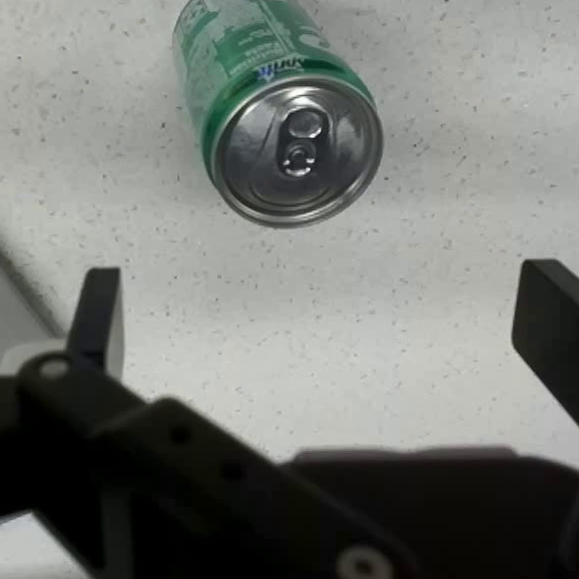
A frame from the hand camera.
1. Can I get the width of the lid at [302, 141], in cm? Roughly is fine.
about 5 centimetres
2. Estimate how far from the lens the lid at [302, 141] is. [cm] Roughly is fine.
about 22 centimetres
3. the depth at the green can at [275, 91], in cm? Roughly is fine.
about 21 centimetres
